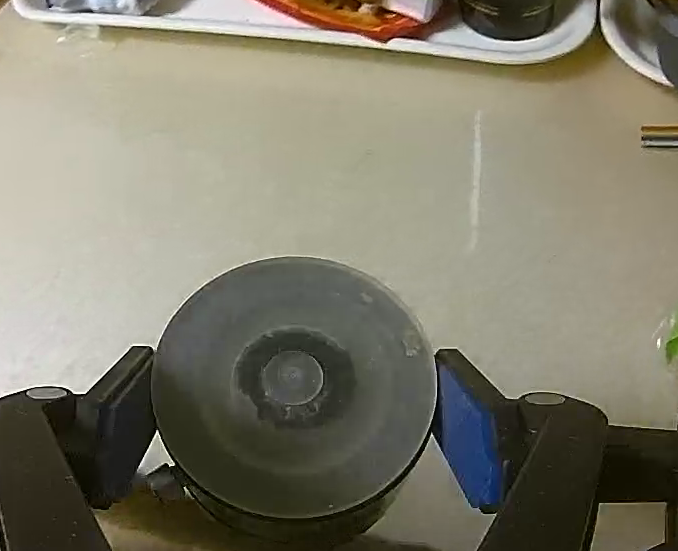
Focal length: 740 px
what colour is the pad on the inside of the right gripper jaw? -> the pad on the right jaw is blue.
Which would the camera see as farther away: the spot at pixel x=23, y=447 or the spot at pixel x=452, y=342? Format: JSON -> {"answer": "spot at pixel x=452, y=342"}
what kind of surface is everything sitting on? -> a smooth beige tabletop
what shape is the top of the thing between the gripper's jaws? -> it's round, like a disc.
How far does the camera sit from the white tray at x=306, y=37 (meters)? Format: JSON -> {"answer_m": 0.441}
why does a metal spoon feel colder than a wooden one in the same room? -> metal conducts heat away from your hand faster than wood does.
